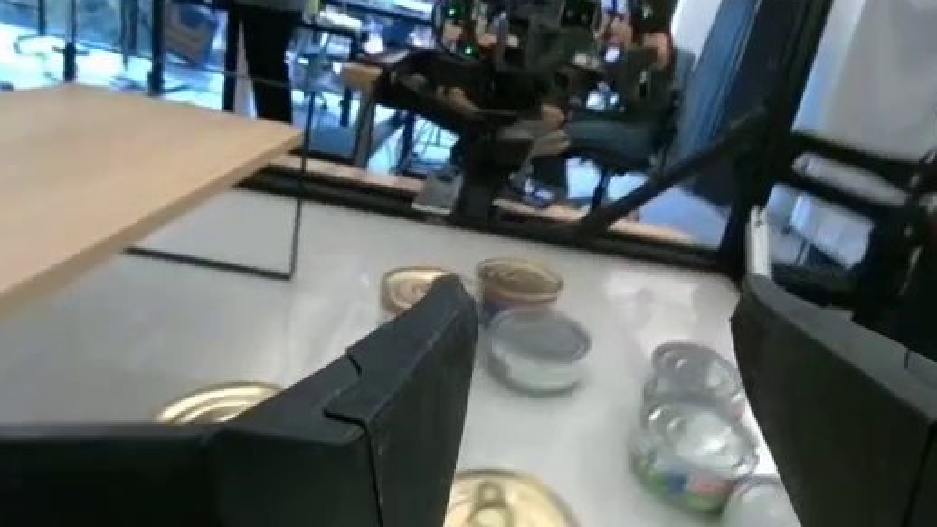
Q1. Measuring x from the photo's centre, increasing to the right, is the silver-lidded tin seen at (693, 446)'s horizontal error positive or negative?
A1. positive

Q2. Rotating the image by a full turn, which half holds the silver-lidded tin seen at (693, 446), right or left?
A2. right

